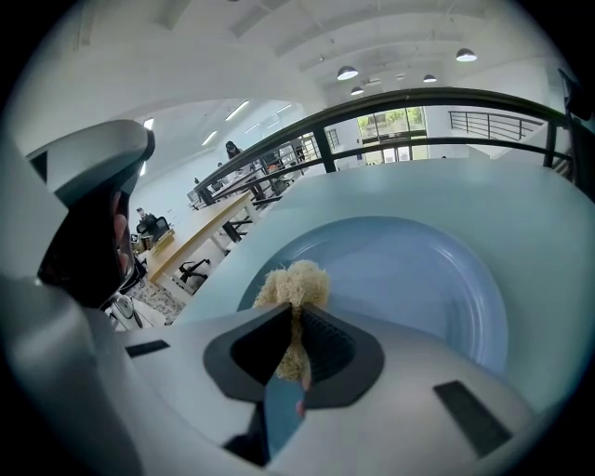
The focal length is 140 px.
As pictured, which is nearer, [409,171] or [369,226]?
[369,226]

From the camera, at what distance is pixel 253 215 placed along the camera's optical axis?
3.412 ft

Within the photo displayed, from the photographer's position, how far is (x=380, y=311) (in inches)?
4.50

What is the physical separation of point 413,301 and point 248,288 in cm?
18.6

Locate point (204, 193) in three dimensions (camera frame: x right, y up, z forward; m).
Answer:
(-1.104, 0.449, 1.432)

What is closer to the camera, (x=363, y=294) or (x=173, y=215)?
(x=363, y=294)

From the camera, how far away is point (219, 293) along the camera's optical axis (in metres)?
0.225

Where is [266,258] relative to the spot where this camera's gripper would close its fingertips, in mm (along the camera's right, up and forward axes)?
(-54, 1, 150)

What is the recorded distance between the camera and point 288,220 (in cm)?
34.6

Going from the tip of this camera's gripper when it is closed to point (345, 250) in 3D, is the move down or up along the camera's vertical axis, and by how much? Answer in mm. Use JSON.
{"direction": "up", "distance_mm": 26}

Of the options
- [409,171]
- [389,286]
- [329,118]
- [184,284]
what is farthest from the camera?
[184,284]

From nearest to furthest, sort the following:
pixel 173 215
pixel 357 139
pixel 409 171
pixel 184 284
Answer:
pixel 409 171
pixel 184 284
pixel 173 215
pixel 357 139

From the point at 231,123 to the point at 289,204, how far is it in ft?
20.907

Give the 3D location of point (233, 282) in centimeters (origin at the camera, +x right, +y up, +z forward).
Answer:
(-12.1, -9.5, 23.8)

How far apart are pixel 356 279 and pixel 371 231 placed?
7.3cm

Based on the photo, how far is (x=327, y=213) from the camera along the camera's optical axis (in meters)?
0.306

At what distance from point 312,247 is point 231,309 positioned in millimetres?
161

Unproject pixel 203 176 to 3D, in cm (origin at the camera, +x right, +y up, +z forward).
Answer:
(-432.2, 252.7, 533.5)

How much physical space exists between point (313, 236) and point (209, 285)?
0.787 feet

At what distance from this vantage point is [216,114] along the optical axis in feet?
12.437

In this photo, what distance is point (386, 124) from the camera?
16.838ft

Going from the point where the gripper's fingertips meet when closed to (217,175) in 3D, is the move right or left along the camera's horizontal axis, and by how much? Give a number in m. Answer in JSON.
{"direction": "left", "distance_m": 0.763}

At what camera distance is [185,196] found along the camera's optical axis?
4781 millimetres

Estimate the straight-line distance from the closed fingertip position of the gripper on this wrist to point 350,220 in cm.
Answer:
14.1

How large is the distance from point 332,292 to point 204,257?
103.75 inches

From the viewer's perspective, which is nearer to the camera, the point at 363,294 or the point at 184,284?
the point at 363,294

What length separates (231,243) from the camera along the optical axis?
6.802ft
